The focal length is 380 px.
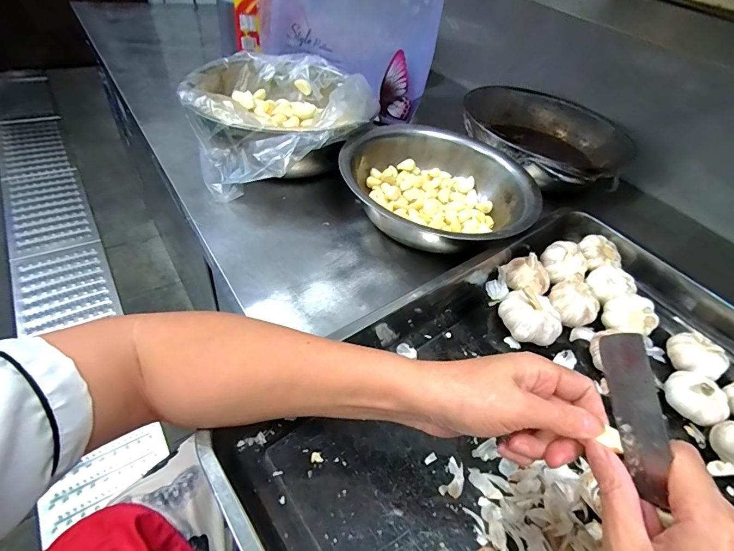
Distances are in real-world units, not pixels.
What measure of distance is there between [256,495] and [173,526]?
1.063 feet

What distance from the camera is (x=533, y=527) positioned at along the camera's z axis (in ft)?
1.028

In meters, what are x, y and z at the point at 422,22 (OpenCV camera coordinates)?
(0.104, -0.471, 0.707)

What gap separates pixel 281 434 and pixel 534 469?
22.9cm

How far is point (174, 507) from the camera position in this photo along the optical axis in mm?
537

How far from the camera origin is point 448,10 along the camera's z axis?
1130mm

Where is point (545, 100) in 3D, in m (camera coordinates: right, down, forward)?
(0.378, -0.370, 0.804)

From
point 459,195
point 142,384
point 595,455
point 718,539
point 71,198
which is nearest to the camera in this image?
point 718,539

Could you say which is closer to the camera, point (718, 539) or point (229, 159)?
point (718, 539)

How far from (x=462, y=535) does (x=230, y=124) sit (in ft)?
1.744

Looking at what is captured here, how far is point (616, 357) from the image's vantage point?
22.3 cm

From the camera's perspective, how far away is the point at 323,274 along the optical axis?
1.609ft

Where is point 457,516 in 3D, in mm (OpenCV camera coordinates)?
(75, 200, 315)

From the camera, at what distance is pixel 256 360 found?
26.6 cm

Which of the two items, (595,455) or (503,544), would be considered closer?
(595,455)

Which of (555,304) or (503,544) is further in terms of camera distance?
(555,304)

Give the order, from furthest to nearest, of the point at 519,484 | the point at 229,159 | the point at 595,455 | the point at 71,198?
1. the point at 71,198
2. the point at 229,159
3. the point at 519,484
4. the point at 595,455

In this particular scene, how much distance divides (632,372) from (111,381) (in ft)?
1.059

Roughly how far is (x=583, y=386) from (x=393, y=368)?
0.132 meters

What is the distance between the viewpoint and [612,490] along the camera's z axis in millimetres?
223

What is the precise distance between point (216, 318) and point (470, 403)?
0.625 feet

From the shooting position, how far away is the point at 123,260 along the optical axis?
165.8 cm

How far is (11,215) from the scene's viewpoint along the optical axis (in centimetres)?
189.4
